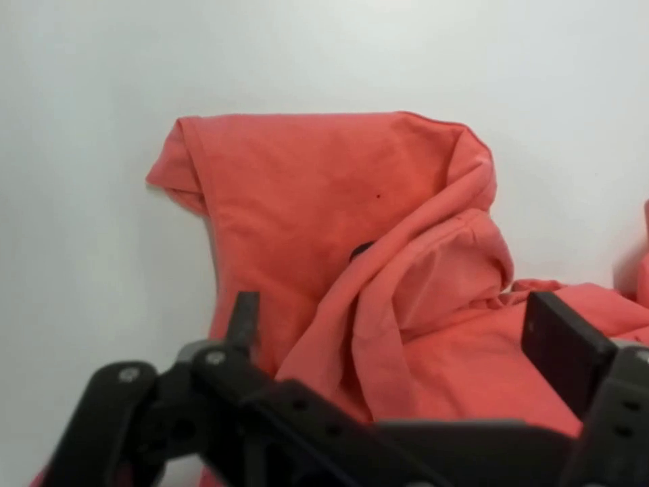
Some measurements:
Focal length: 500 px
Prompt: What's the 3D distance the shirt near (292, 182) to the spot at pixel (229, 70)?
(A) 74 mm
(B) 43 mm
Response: A

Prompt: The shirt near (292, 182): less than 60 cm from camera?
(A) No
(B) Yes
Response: B

